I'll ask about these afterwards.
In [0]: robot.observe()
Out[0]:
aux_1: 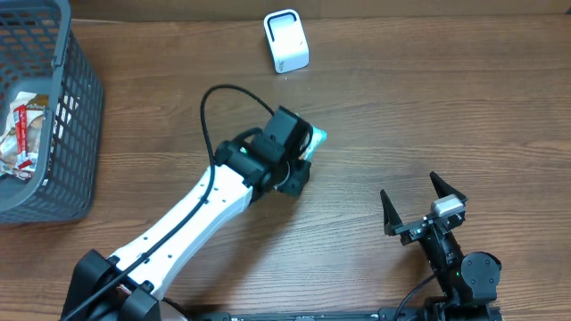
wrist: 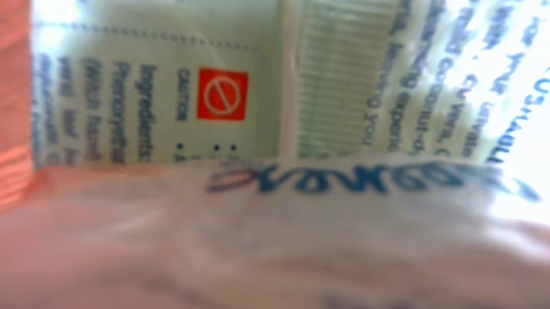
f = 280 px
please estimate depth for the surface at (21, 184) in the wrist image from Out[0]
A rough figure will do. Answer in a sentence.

The z-distance from the camera to the surface at (21, 184) in the wrist image from Out[0] is 20 cm.

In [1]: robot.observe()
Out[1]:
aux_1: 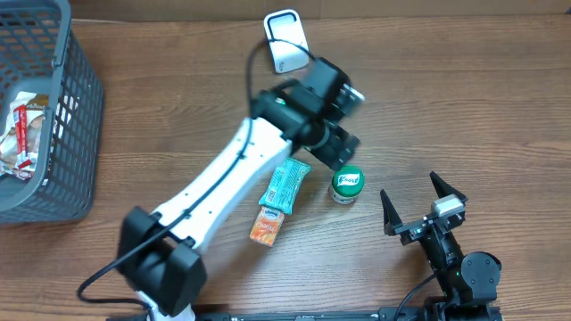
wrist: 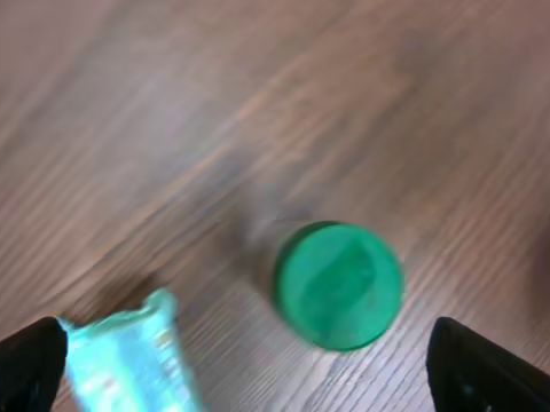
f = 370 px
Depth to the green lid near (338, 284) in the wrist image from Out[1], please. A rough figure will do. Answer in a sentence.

The photo places the green lid near (338, 284) in the wrist image from Out[1] at a depth of 19 cm.

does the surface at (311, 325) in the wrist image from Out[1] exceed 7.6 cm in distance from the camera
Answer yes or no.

yes

